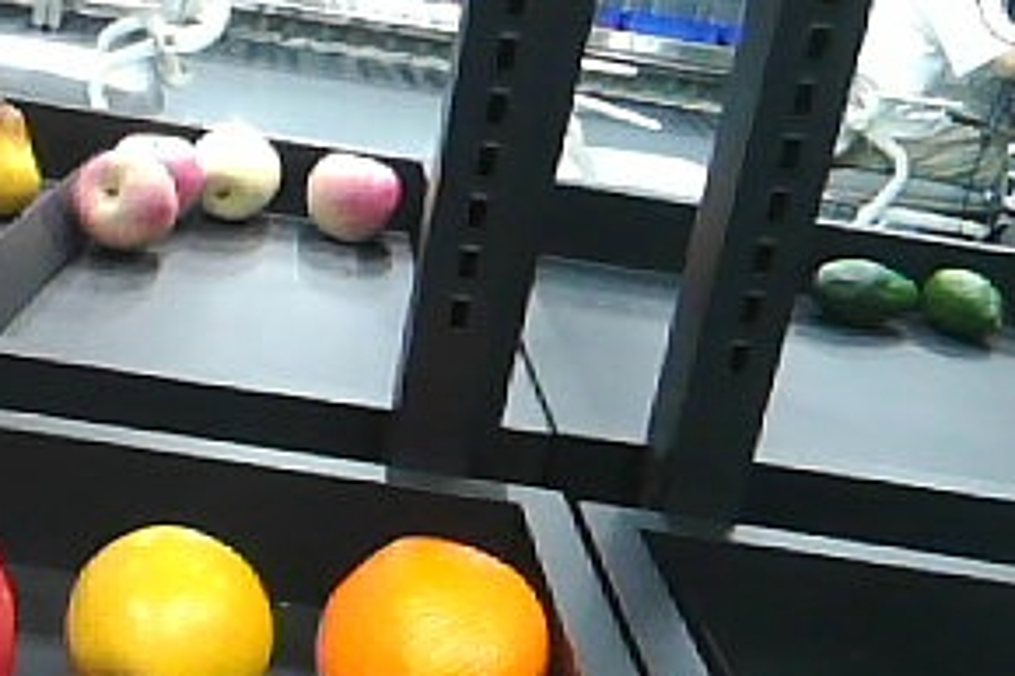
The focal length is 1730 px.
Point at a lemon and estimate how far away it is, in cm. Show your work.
Location: (166, 628)
Opposite edges: (79, 674), (260, 583)
Size in the image = sqrt((260 - 79)^2 + (674 - 583)^2) = 203 px
Real size: about 8.0 cm
Distance from the camera = focal length * real size / size in the image = 1730 * 8.0 / 203 = 68.2 cm
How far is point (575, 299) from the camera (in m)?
1.48
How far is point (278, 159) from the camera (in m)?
1.61
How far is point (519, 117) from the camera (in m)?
0.80
